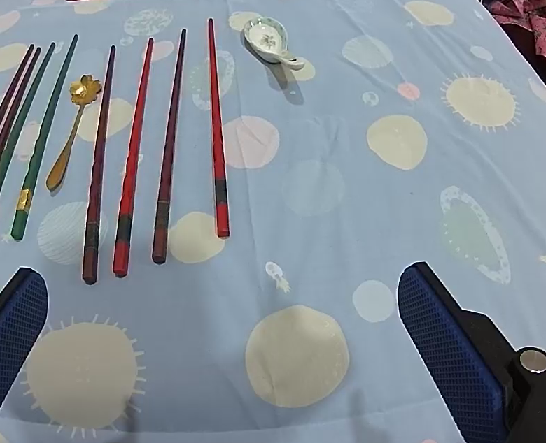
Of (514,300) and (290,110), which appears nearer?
(514,300)

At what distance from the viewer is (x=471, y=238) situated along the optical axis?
0.249 m

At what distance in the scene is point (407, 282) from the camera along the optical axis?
0.378 ft

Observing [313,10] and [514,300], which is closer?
[514,300]

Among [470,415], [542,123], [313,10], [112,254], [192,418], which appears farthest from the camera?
[313,10]

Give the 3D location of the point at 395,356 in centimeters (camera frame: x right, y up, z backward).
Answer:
(6.4, -7.1, -21.2)

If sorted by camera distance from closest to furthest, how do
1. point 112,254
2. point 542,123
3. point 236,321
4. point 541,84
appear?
point 236,321, point 112,254, point 542,123, point 541,84

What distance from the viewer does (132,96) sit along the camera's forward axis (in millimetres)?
323

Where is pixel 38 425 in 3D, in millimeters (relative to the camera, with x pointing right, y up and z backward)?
(-116, -113, -185)

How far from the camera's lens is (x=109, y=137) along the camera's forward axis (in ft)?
0.975

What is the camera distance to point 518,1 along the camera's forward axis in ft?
2.761

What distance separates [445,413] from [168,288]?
163 mm

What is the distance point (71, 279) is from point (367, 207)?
0.182 meters

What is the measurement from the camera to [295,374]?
8.19 inches

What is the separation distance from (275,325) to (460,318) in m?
0.141

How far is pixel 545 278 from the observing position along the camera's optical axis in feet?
0.757

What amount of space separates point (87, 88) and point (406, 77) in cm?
26.2

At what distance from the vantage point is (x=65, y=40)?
14.72 inches

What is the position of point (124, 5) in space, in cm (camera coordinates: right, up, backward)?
(-15.7, 22.9, -40.3)

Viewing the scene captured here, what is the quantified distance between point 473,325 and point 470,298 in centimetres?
15.7

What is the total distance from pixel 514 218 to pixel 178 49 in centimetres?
30.4

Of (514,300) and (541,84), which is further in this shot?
(541,84)

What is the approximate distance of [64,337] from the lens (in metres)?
0.215
